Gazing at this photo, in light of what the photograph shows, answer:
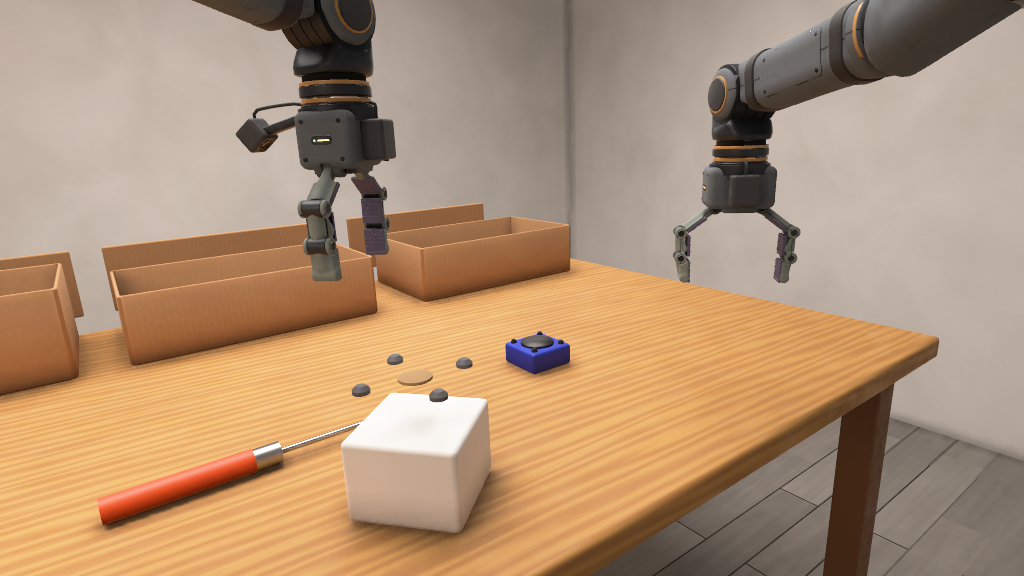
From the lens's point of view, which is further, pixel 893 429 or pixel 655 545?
pixel 893 429

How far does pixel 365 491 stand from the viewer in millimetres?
567

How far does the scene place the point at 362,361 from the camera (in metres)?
1.01

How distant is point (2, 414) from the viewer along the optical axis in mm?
857

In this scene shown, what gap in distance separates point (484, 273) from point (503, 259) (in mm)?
65

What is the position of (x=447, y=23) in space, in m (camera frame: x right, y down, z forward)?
(-0.315, -1.293, 2.814)

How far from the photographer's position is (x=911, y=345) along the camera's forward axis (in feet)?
3.23

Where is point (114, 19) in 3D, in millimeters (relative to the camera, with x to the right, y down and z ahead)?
(-1423, -961, 2060)

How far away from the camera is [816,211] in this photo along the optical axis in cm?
231.9

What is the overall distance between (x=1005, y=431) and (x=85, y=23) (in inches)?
136.25

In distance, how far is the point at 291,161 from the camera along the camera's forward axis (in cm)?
250.4

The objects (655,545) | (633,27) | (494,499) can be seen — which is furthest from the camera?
(633,27)

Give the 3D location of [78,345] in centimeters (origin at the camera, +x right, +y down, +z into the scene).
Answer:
(-84.3, 11.2, 111.9)

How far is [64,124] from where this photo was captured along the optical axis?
2032 millimetres

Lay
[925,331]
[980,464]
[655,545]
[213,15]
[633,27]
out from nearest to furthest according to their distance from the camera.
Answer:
[655,545] → [980,464] → [925,331] → [213,15] → [633,27]

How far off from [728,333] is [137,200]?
2.19m

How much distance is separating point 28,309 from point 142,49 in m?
1.62

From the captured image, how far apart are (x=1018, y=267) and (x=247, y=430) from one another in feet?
7.40

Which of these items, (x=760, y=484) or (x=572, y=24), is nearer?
(x=760, y=484)

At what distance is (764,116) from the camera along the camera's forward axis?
0.67 metres

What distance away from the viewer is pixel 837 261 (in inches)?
90.07

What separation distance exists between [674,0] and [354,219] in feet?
6.35
